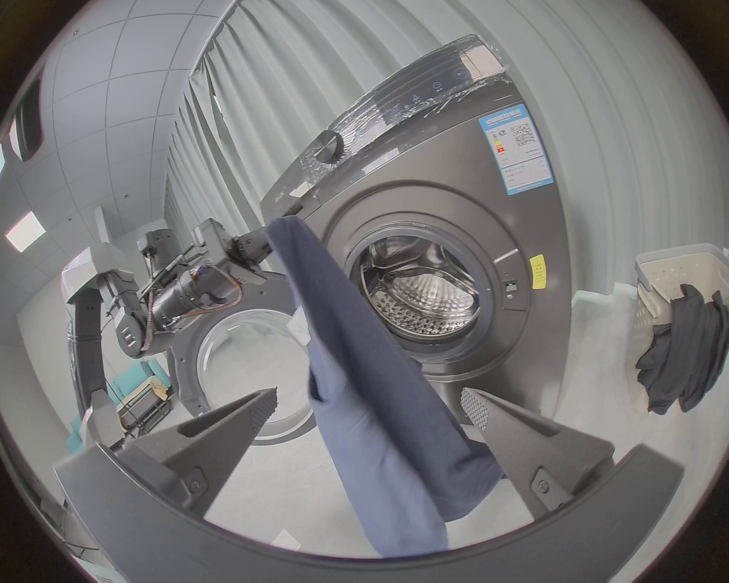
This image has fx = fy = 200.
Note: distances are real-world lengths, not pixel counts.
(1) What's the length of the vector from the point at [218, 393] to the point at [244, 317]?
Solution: About 19.5 cm.
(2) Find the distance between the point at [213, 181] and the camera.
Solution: About 120.4 cm.
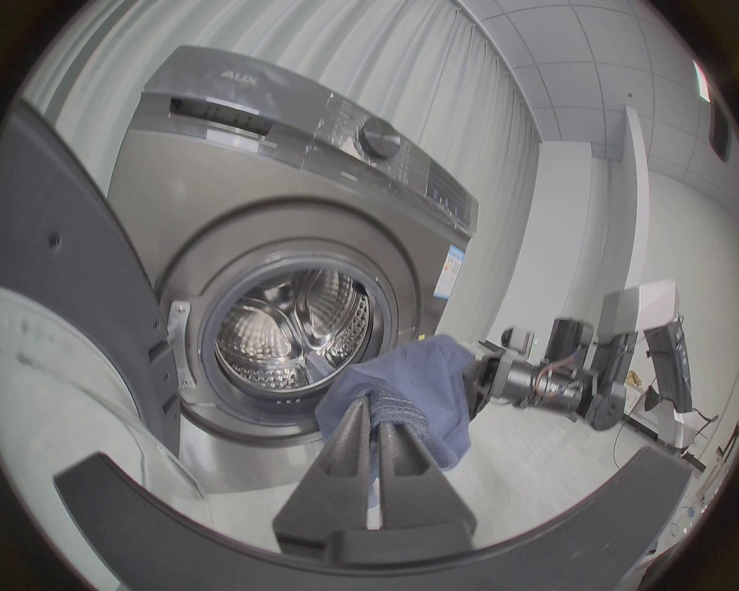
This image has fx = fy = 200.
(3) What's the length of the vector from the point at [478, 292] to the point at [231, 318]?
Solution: About 191.7 cm.
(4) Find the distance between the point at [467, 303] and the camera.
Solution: About 173.6 cm.
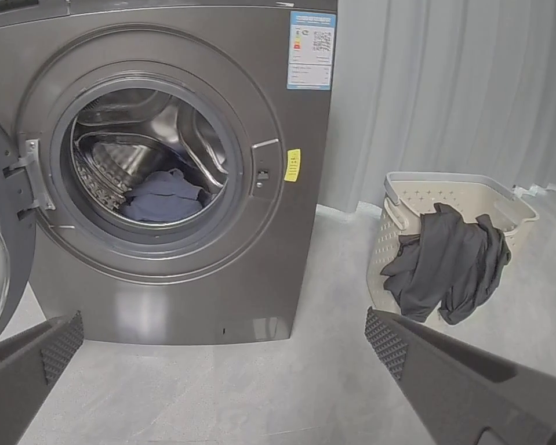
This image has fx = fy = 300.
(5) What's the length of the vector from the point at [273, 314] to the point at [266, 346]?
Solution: About 12.9 cm.
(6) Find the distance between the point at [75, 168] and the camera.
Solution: About 47.3 cm.
